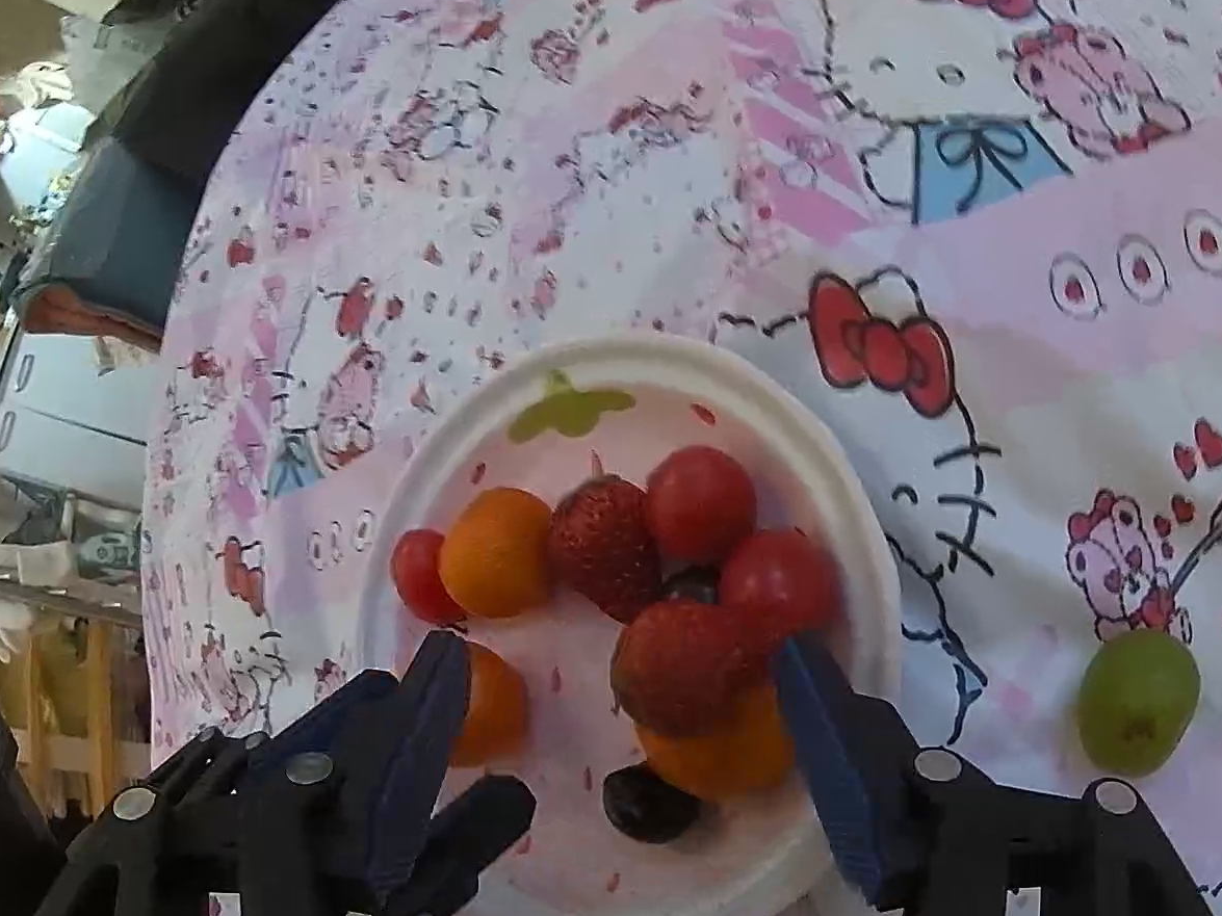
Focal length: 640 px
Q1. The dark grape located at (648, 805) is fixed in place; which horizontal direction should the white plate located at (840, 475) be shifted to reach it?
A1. Left

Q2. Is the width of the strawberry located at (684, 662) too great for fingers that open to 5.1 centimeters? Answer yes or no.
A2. No

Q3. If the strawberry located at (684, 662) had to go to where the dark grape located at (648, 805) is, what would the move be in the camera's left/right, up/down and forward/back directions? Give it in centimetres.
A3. 0.6 centimeters to the left, 5.1 centimeters down and 2.7 centimeters forward

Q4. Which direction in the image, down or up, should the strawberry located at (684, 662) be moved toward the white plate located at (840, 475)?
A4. Up

